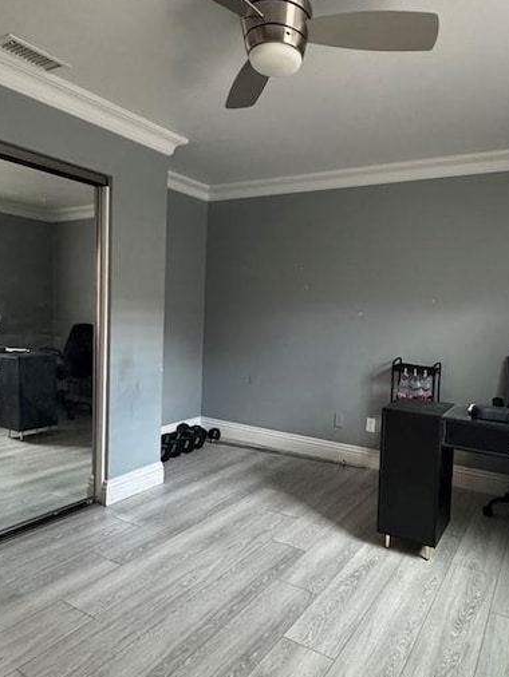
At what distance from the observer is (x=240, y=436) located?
14.9 feet

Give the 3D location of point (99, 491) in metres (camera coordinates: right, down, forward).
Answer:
(-1.02, 1.05, 3.18)

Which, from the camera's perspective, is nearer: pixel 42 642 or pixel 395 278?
pixel 42 642

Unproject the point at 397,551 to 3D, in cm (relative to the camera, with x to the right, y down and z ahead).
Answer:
(84, 123, 243)

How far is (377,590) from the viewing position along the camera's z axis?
2095 millimetres

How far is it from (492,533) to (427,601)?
901mm

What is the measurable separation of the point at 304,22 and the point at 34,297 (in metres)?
2.34

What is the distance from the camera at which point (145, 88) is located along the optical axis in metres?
2.58

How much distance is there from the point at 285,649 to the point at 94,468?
193cm

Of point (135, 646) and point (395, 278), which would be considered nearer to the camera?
point (135, 646)

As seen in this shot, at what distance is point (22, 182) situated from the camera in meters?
2.78

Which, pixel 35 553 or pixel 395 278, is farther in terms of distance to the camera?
pixel 395 278

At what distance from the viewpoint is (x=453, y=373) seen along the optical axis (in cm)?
333

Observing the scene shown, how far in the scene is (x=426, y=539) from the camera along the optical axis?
7.61 ft

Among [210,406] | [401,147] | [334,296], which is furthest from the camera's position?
[210,406]

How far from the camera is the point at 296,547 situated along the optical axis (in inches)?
98.6

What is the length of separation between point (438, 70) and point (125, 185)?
6.92 feet

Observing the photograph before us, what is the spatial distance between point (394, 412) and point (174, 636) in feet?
4.81

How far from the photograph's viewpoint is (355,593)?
209 cm

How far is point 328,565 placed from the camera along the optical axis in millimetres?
2324

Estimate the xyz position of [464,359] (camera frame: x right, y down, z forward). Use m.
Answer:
(1.71, 0.17, 3.27)

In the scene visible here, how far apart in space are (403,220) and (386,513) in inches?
92.6

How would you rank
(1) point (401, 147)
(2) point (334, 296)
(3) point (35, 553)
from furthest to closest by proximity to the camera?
1. (2) point (334, 296)
2. (1) point (401, 147)
3. (3) point (35, 553)
